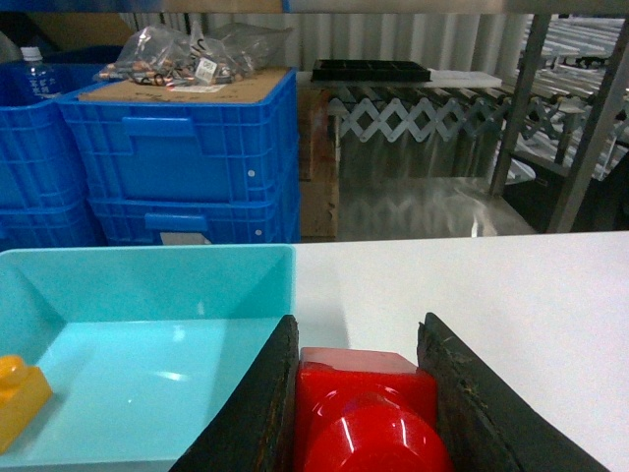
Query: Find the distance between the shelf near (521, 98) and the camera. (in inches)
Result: 48.5 inches
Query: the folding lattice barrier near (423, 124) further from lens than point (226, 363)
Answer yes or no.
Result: yes
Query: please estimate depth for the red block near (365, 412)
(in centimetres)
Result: 7.1 centimetres
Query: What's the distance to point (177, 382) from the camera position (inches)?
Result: 15.8 inches
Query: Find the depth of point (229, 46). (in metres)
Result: 0.804 metres
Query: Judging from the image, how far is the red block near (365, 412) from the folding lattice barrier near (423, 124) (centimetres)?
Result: 158.1 centimetres
